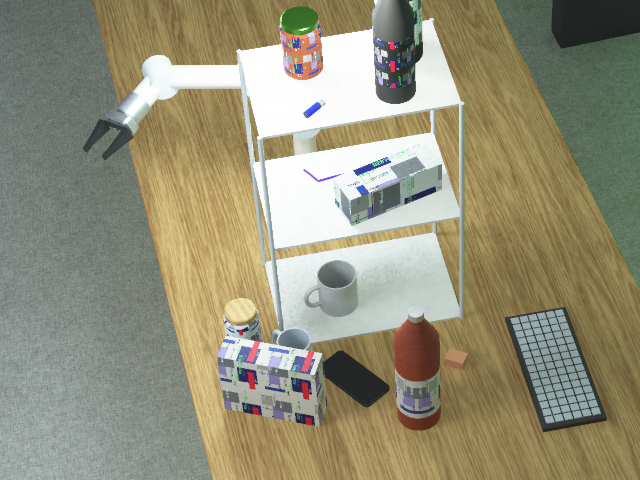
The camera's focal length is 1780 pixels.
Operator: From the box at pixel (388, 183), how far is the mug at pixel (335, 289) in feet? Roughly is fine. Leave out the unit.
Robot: 1
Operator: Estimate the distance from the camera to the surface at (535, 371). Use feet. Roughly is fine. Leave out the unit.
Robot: 12
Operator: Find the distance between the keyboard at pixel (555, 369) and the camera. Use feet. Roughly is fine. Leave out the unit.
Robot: 12
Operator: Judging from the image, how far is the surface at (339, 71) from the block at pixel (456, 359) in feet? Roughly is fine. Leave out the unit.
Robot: 2
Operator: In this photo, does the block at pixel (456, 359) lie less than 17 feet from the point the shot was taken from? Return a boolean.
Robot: true
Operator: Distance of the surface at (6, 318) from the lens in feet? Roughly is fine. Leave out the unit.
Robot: 16
